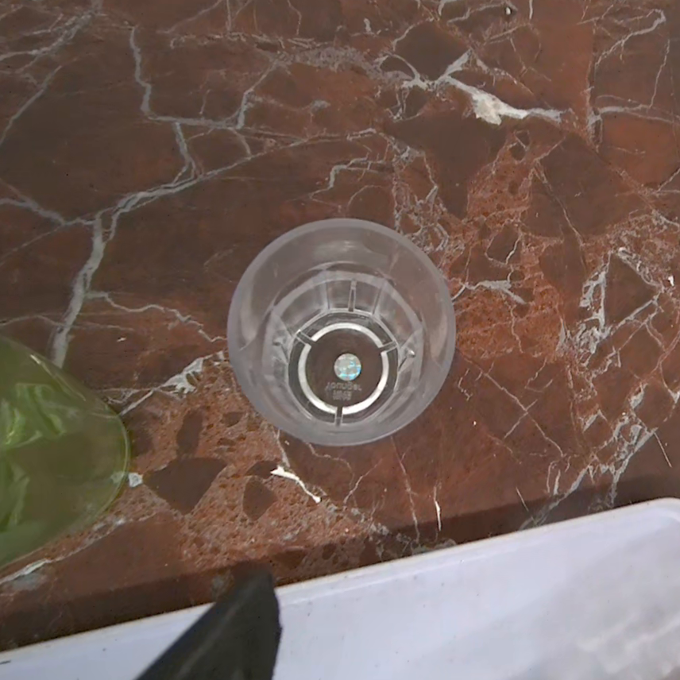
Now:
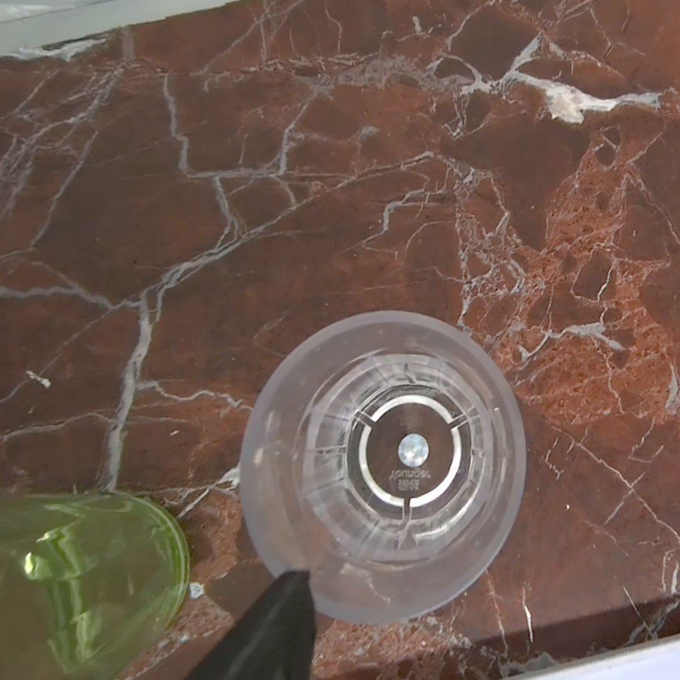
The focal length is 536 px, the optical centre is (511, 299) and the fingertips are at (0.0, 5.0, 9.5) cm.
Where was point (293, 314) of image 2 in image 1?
[243, 248]
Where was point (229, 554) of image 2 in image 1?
[169, 448]
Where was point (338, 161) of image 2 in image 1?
[292, 125]
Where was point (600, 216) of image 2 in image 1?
[510, 198]
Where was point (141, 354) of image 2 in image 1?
[92, 267]
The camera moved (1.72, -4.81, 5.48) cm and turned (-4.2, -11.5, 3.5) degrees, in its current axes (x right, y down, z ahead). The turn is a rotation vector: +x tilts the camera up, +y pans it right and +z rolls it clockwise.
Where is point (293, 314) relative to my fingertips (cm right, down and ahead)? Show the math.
In image 1: (243, 248)
Lens distortion: small
Corrected for the turn = (243, 248) rotated by (4.2, 11.5, -3.5) degrees = (362, 226)
Shift in y = 226 - 314 = -88 px
Pixels from centre = 226 - 299 = -73 px
Depth = (focal length * move down - pixels from centre * move ahead) / shift = (536 * (-4.81) - (-73) * 5.48) / (-88) = (-2578.16 - (-400.04)) / (-88) = -2178.12 / (-88) = 24.8 cm
Right of the camera = (x - centre x) * depth / focal length = (293 - 511) * 24.8 / 536 = -10.1 cm
Down from the camera = (y - centre y) * depth / focal length = (314 - 299) * 24.8 / 536 = 0.7 cm
From the fingertips = (right, down, depth) - fingertips = (-10.1, 0.7, 24.8) - (0.0, 5.0, 9.5) = (-10.1, -4.3, 15.3) cm
If I closed now, would that point be between the fingertips? no
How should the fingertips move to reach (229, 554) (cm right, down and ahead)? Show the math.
In image 1: (169, 448)
Lens distortion: small
Corrected for the turn = (169, 448) rotated by (4.2, 11.5, -3.5) degrees = (316, 410)
Shift in y = 410 - 554 = -144 px
Pixels from centre = 410 - 299 = 111 px
Depth = (focal length * move down - pixels from centre * move ahead) / shift = (536 * (-4.81) - 111 * 5.48) / (-144) = (-2578.16 - 608.28) / (-144) = -3186.44 / (-144) = 22.1 cm
Right of the camera ≈ -11.6 cm
Down from the camera ≈ 9.9 cm
From the fingertips = (right, down, depth) - fingertips = (-11.6, 9.9, 22.1) - (0.0, 5.0, 9.5) = (-11.6, 4.9, 12.6) cm
If I closed now, would that point be between the fingertips? no
